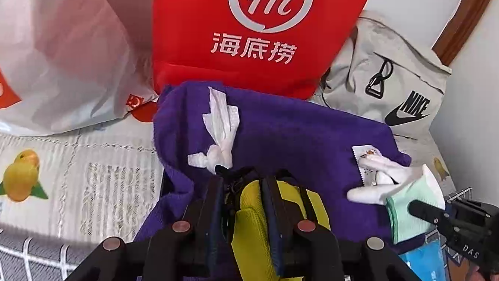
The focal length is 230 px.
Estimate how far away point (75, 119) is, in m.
0.190
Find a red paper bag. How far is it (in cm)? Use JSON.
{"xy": [264, 6], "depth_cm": 20.4}
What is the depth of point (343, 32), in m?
0.238
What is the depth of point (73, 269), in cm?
12.3
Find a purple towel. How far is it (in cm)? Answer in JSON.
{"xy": [283, 141], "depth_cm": 28.7}
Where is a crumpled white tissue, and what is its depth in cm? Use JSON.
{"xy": [218, 137], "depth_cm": 24.0}
